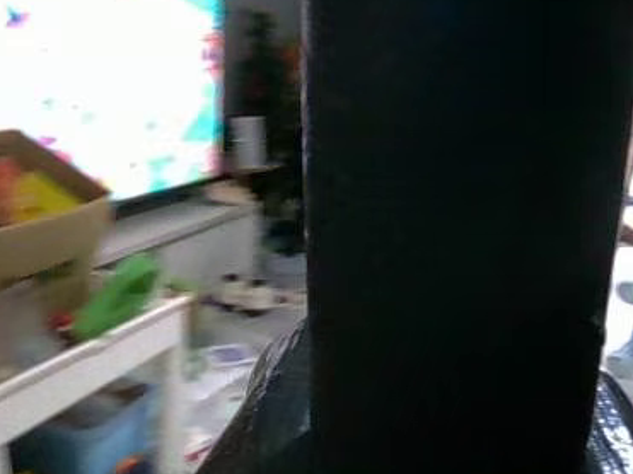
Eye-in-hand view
Question: whats closer to the camera the spot at pixel (536, 26) or the white shelf seen at (81, 370)
Answer: the spot at pixel (536, 26)

Question: The spot at pixel (0, 445) — depth?
Answer: approx. 94.4cm

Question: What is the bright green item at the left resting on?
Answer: The bright green item is on a white shelf or table.

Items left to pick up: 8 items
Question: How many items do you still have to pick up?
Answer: 8 items

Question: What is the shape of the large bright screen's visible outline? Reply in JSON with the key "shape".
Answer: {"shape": "rectangular"}

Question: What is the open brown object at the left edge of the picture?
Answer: It is an open cardboard box.

Question: Is the spot at pixel (256, 468) more than 3cm from where the picture was taken?
Answer: yes

